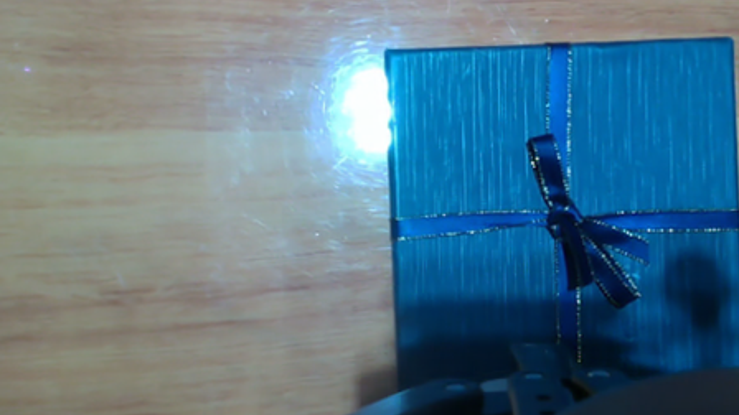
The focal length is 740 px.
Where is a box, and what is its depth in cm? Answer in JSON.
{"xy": [626, 102], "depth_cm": 31.9}
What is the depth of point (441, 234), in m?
0.315
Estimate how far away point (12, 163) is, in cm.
38.7
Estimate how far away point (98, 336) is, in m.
0.388
